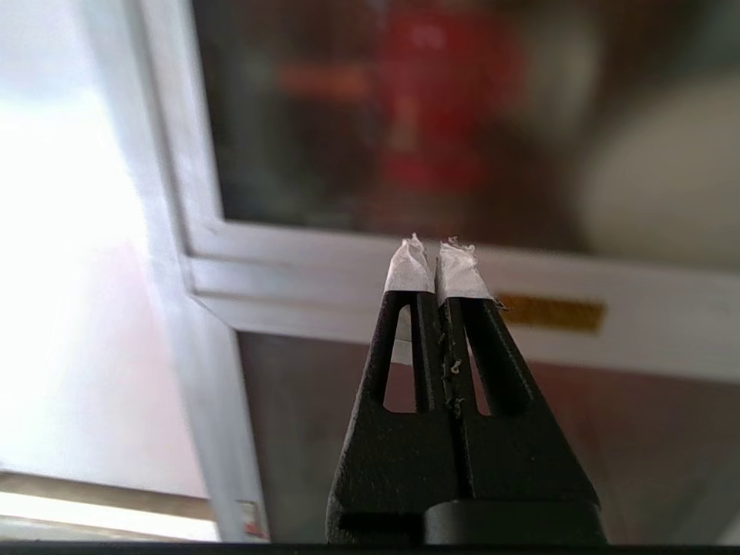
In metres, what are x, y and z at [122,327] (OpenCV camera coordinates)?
(-0.385, 0.078, 0.784)

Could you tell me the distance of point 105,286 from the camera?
74.1cm

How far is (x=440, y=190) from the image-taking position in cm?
36.7

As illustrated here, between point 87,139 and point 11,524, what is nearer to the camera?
point 87,139

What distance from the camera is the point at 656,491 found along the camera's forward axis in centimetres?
51.4

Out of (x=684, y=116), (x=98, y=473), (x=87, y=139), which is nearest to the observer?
(x=684, y=116)

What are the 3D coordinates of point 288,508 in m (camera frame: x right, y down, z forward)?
(-0.101, 0.287, 0.619)

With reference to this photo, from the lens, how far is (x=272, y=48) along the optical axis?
1.060ft

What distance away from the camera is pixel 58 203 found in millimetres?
669

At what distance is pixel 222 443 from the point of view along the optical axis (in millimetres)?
556

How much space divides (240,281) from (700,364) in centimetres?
40.2

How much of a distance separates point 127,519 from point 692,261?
115.4 centimetres

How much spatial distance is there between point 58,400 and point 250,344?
65.3cm

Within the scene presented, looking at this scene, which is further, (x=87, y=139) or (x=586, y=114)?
(x=87, y=139)

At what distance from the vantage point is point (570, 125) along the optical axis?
1.082ft

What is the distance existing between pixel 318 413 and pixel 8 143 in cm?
51.4

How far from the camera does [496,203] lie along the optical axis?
36.7 centimetres

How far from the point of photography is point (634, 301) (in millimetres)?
391

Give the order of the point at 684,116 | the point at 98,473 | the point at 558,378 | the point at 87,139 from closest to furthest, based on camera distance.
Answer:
1. the point at 684,116
2. the point at 558,378
3. the point at 87,139
4. the point at 98,473

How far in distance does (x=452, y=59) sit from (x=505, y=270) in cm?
16.5

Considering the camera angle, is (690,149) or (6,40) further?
(6,40)

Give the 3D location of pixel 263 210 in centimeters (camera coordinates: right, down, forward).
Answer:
(-8.4, -5.3, 39.5)

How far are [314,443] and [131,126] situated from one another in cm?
35.8
